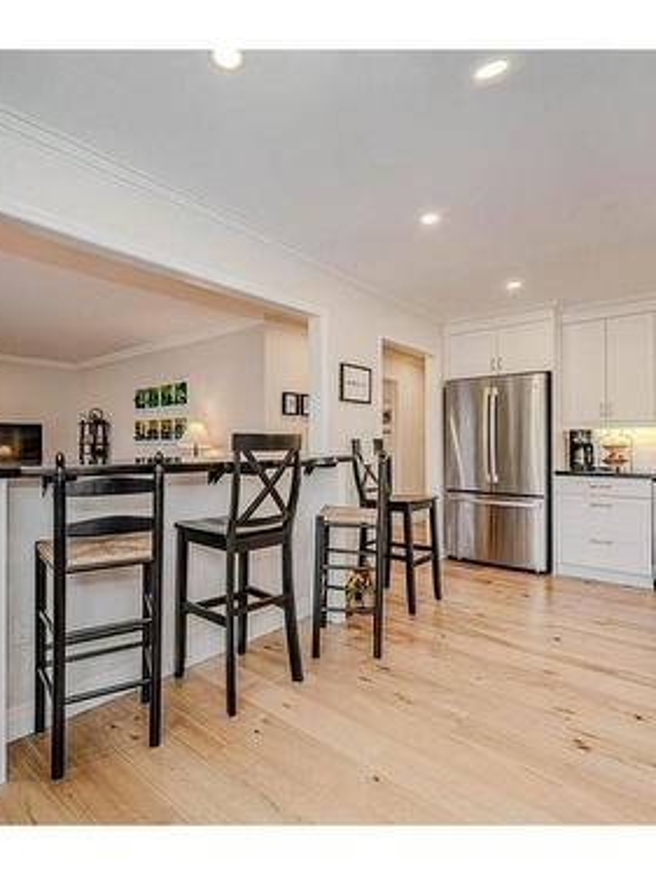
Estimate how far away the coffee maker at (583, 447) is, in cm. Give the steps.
Edge pixels: (581, 428), (581, 472)
True size: about 39.1 cm
Apparent size = 472 - 428 = 44 px
Focal length: about 510 px
Distance from the camera = focal length * true size / apparent size = 510 * 39.1 / 44 = 453.2 cm
